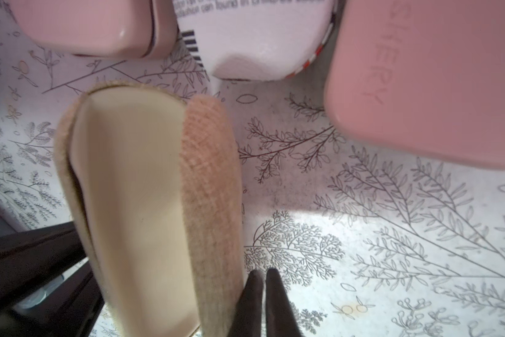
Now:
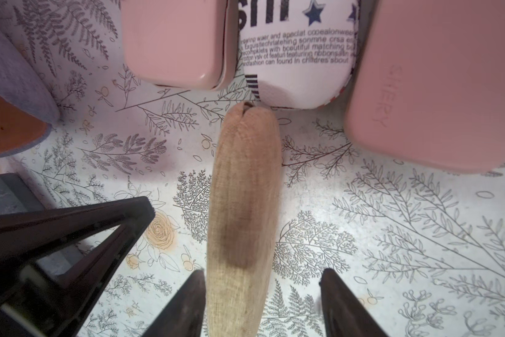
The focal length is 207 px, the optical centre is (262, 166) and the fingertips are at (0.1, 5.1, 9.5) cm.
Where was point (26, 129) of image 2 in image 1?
out of view
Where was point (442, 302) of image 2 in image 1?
[443, 312]
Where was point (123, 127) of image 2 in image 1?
[55, 114]
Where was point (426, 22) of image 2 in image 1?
out of view
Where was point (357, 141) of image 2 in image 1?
[341, 126]
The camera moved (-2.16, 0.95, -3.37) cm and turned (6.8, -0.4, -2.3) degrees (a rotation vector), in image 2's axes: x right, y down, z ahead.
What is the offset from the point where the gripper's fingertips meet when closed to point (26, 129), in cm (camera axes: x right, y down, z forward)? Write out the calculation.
Same point in image 1: out of view, so can't triangulate
Depth ≈ 18.8 cm
Right of the camera ≈ -21.5 cm
Down from the camera ≈ -3.1 cm
From the fingertips = (right, down, depth) - fingertips = (-21.5, -3.1, 18.8) - (0.1, 5.1, 9.5) = (-21.6, -8.2, 9.3) cm
Is that point where the fingertips would close? no
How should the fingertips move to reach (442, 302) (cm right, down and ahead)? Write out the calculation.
Same point in image 1: (443, 312)
Lens distortion: small
Corrected for the turn = (443, 312) rotated by (-6.8, 0.4, 2.3) degrees = (457, 362)
Parallax in y = 362 - 302 = 60 px
Pixels from centre = 362 - 166 = 196 px
Depth = (focal length × move down - pixels from centre × move ahead) / parallax = (207 × 0.95 - 196 × (-3.37)) / 60 = (196.65 - (-660.52)) / 60 = 857.17 / 60 = 14.3 cm
Right of the camera ≈ 12.5 cm
Down from the camera ≈ 8.8 cm
From the fingertips = (right, down, depth) - fingertips = (12.5, 8.8, 14.3) - (0.1, 5.1, 9.5) = (12.4, 3.7, 4.8) cm
Is that point where the fingertips would close? no
